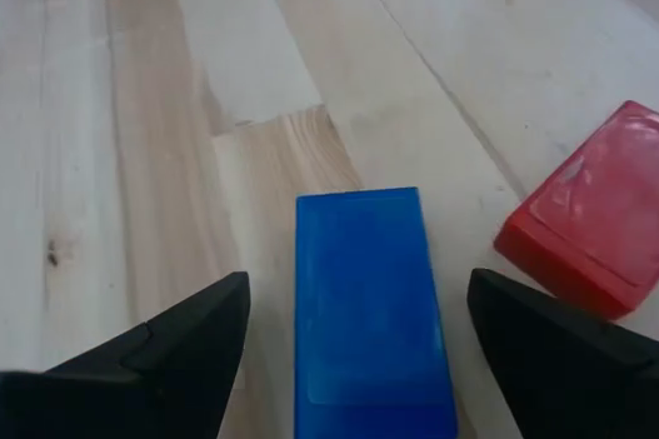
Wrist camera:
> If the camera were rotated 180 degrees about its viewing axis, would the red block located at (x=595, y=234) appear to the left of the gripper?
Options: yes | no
yes
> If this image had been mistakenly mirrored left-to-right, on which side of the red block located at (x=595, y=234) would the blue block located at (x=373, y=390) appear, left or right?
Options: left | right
right
